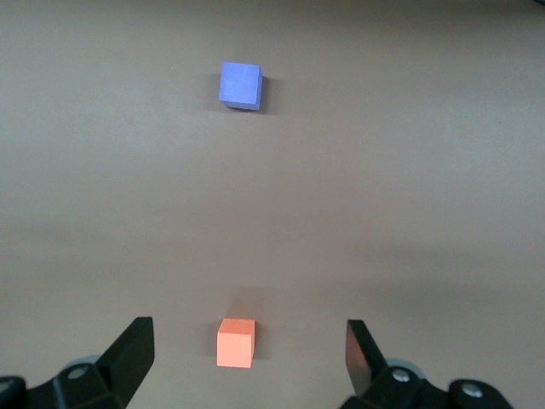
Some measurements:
- Which horizontal and vertical shift centers the end effector on the blue block? Round it. Spell it out.
- Left: two inches / up: eight inches.
- How far must the end effector move forward until its tips are level with the blue block? Round it. Spell it out.
- Fifteen inches.
